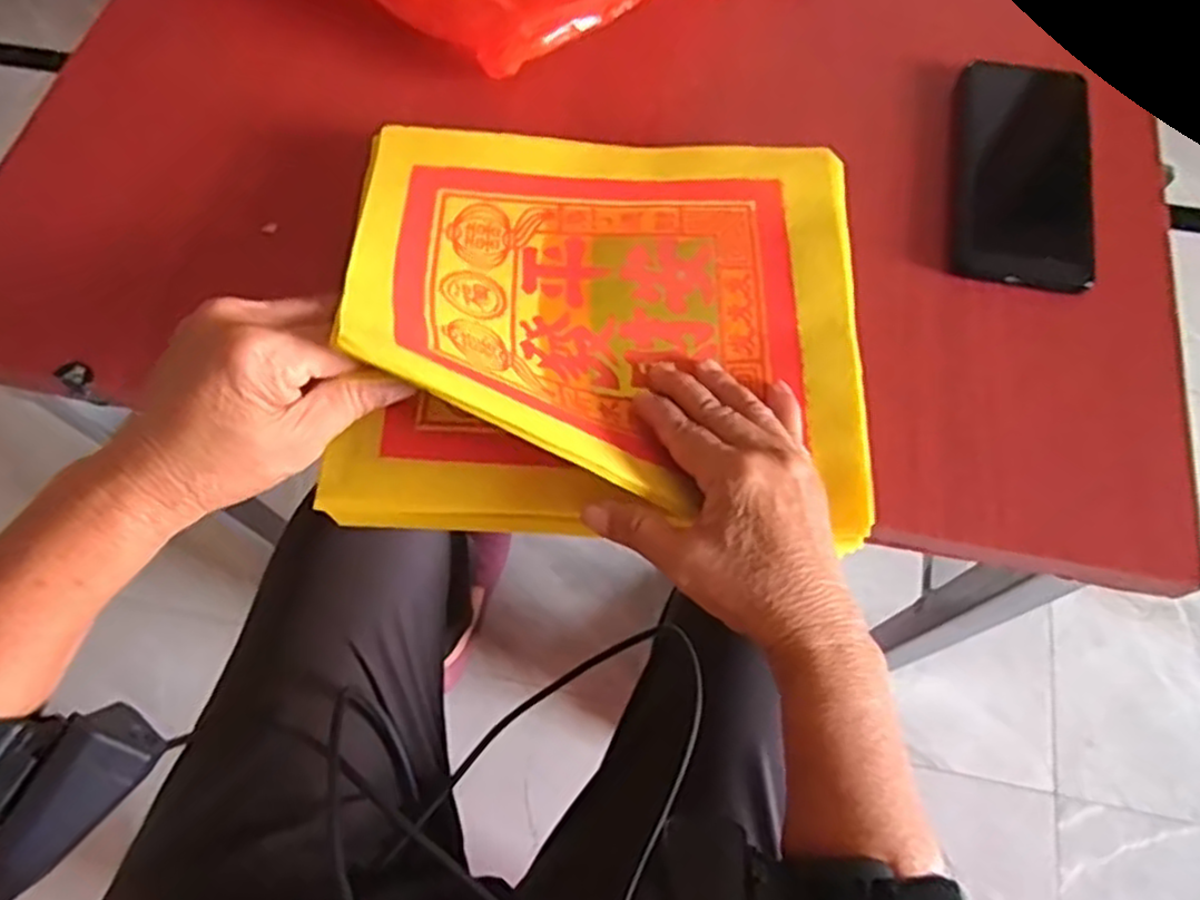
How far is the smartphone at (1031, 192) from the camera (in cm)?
46.2
